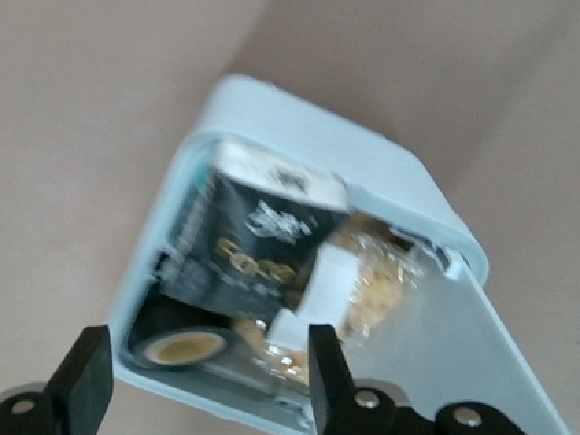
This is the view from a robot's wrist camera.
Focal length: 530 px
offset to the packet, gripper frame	Right by 1.5 cm, then up by 2.1 cm, then forward by 4.5 cm
